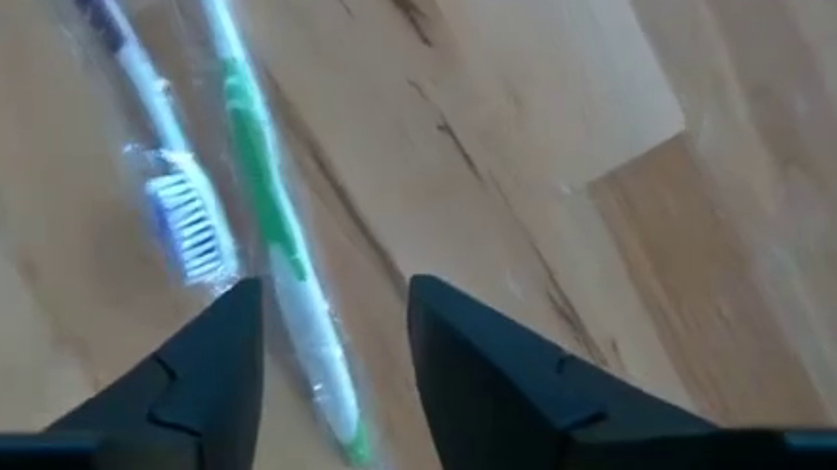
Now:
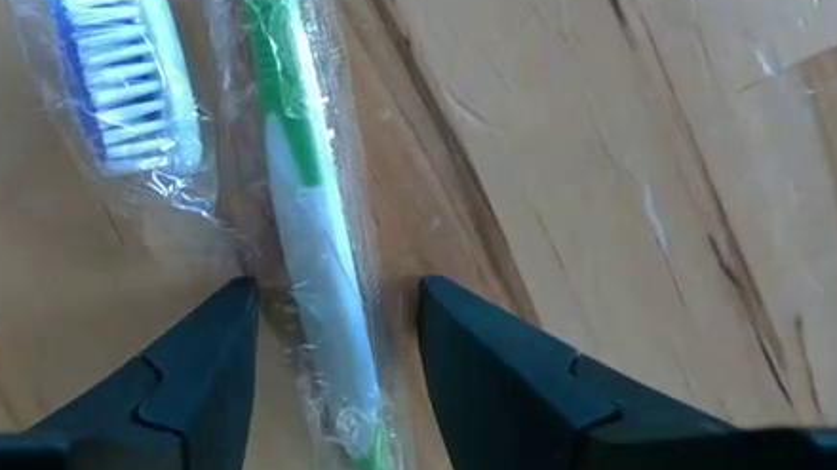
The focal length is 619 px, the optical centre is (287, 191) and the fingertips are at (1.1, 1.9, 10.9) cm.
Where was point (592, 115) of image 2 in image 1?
[463, 222]
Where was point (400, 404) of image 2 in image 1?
[368, 412]
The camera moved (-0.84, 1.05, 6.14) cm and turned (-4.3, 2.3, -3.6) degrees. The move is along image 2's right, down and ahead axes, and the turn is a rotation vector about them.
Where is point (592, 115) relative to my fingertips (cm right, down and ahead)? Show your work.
Same point in image 1: (463, 222)
Lens distortion: small
Without the rotation = (463, 222) rotated by (4.3, -2.3, 3.6) degrees = (435, 186)
Parallax in x = 435 - 592 = -157 px
Pixels from centre = 435 - 287 = 148 px
Depth = (focal length * move right - pixels from centre * move ahead) / parallax = (619 * (-0.84) - 148 * 6.14) / (-157) = (-519.96 - 908.72) / (-157) = -1428.68 / (-157) = 9.1 cm
Right of the camera = (x - centre x) * depth / focal length = (592 - 287) * 9.1 / 619 = 4.5 cm
Down from the camera = (y - centre y) * depth / focal length = (115 - 191) * 9.1 / 619 = -1.1 cm
Offset = (right, down, depth) - fingertips = (4.5, -1.1, 9.1) - (1.1, 1.9, 10.9) = (3.4, -3.0, -1.8) cm
If I closed now, would that point be between the fingertips? no
